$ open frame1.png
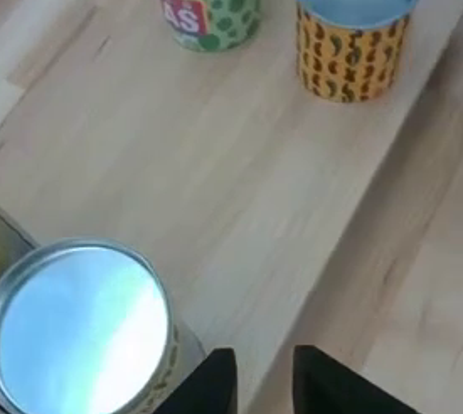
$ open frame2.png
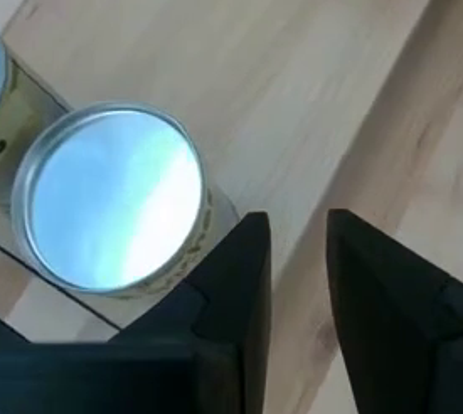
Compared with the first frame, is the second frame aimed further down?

yes

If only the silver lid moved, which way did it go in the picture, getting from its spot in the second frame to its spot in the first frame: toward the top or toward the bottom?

toward the bottom

